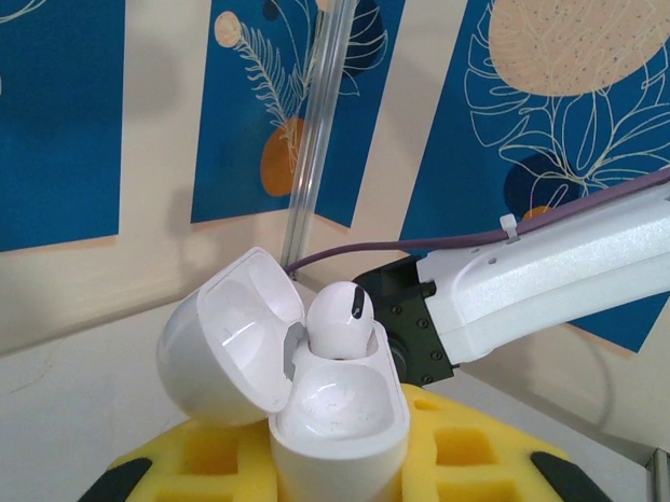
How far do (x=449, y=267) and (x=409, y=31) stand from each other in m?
0.628

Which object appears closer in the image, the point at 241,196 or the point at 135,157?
the point at 135,157

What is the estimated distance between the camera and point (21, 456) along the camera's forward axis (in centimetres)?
40.7

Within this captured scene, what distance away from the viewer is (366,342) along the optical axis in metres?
0.079

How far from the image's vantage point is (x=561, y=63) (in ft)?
2.022

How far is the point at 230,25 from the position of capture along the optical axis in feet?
2.085

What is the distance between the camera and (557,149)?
637 mm

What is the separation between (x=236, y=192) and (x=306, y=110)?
22.4 cm

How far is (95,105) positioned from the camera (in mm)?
524

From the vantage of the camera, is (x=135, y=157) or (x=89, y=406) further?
(x=135, y=157)

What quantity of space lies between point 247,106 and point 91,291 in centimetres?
38.4

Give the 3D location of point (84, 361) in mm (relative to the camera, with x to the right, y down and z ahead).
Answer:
(-323, 143, 542)

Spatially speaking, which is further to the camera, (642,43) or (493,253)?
(642,43)

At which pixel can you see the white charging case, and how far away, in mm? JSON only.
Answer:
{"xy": [339, 415], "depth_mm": 60}

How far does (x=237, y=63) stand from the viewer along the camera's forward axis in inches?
26.40

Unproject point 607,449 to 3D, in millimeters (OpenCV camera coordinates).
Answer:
(389, 284, 598)

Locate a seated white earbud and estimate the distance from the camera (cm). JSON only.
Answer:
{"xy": [336, 318], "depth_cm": 7.9}

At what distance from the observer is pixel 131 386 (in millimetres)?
520

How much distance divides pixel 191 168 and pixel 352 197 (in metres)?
0.325
